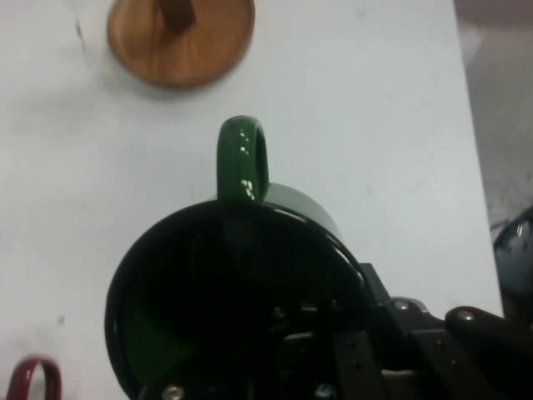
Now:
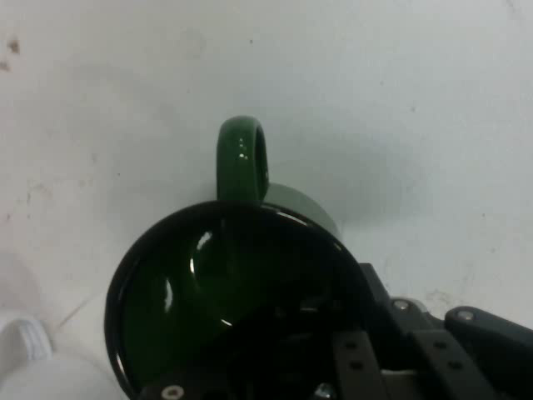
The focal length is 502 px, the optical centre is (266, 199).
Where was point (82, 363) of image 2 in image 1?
out of view
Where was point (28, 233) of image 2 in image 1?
out of view
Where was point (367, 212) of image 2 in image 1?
out of view
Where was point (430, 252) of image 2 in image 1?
out of view
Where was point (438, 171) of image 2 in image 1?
out of view
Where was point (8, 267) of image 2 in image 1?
out of view
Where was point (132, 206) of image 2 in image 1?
out of view
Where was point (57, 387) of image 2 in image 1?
out of view
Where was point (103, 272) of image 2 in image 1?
out of view
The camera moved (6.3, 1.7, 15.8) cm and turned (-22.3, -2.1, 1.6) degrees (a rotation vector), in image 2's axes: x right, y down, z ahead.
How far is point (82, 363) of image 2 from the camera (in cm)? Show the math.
Same point in image 1: out of view, so can't triangulate
Estimated depth ≈ 27.0 cm
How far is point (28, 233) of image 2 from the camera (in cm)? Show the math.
Same point in image 1: out of view, so can't triangulate
Estimated depth ≈ 27.2 cm
